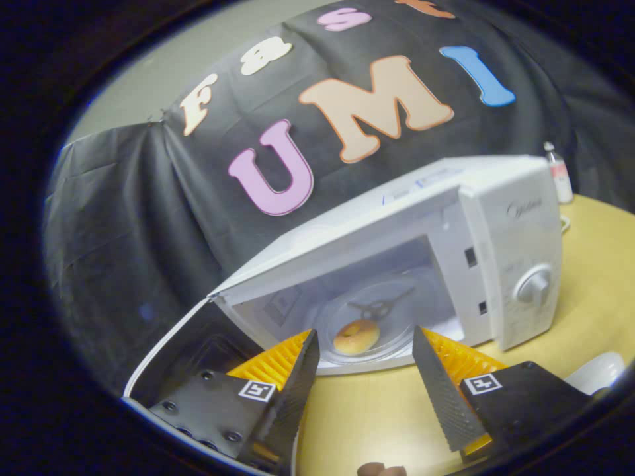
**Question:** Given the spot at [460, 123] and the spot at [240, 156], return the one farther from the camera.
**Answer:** The spot at [240, 156].

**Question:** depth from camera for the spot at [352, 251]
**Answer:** 19.0 centimeters.

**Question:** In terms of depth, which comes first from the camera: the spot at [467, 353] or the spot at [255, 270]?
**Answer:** The spot at [467, 353].

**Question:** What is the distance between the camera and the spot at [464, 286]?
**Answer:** 17.0 centimeters.

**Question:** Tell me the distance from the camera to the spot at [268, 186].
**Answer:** 64.2 centimeters.

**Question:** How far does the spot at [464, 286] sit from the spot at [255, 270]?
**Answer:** 23.5 centimeters.

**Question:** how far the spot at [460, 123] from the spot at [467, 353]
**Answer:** 69.4 centimeters.

